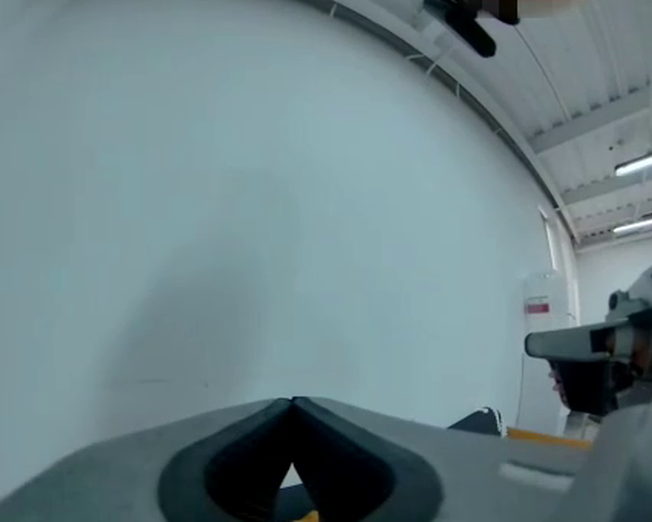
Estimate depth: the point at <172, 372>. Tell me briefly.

Roughly 352 millimetres from the viewpoint.

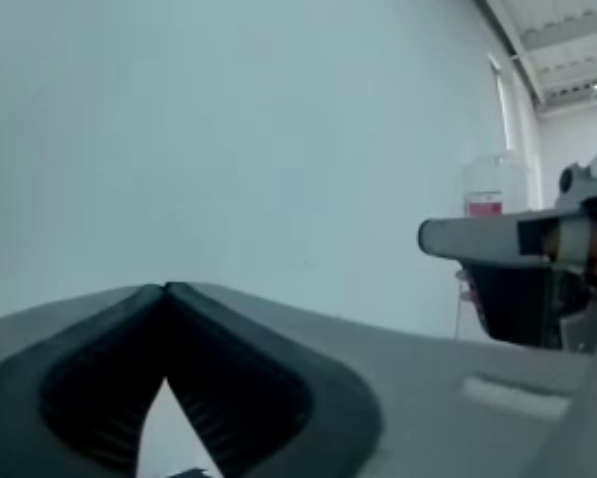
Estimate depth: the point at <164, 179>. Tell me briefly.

Roughly 497 millimetres from the viewpoint.

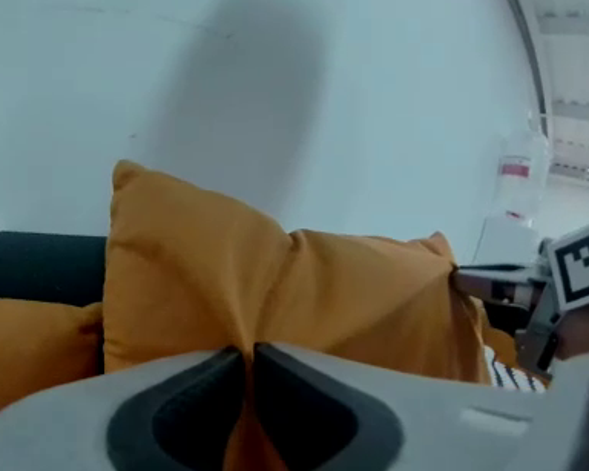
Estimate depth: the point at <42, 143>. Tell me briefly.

Roughly 172 millimetres from the viewpoint.

